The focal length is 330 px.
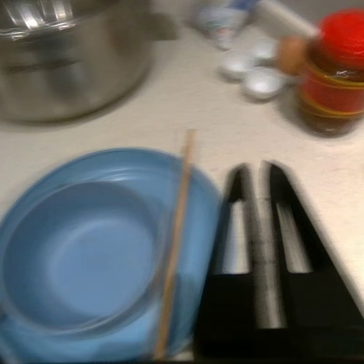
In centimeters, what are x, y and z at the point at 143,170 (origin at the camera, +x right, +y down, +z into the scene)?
(-3.3, -1.0, 30.3)

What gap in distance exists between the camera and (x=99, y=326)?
23.4cm

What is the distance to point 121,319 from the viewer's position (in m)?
0.24

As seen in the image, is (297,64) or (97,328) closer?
(97,328)

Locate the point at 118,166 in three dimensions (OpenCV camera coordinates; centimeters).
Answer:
(-5.5, -1.4, 30.5)

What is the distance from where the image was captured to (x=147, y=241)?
27.4 cm

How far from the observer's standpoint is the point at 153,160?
11.95 inches

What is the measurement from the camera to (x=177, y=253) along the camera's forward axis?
26.6 cm

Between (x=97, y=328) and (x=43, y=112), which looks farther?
(x=43, y=112)

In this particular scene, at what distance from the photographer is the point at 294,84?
0.35 meters

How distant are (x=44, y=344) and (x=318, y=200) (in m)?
0.24

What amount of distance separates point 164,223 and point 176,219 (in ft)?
0.03

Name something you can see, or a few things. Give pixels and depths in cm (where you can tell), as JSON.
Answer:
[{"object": "light blue bowl", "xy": [78, 253]}, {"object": "light blue plate", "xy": [199, 212], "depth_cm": 28.0}, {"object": "big steel pot", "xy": [35, 60]}]

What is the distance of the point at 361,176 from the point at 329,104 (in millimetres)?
77

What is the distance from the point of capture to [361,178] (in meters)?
0.29

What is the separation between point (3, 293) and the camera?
24.1 cm
